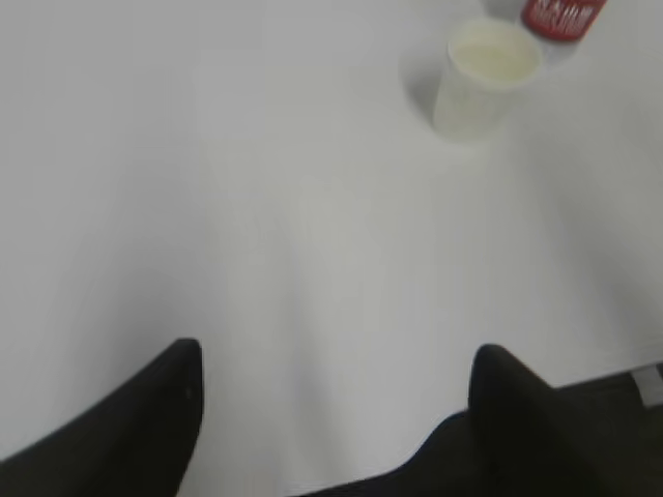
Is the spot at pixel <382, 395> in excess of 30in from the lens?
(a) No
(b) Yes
a
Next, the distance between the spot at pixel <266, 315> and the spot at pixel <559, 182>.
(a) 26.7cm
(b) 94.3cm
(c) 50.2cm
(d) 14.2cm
a
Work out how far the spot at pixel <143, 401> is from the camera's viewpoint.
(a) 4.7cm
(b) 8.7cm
b
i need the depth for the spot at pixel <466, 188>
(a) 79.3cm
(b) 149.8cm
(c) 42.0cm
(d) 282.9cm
c
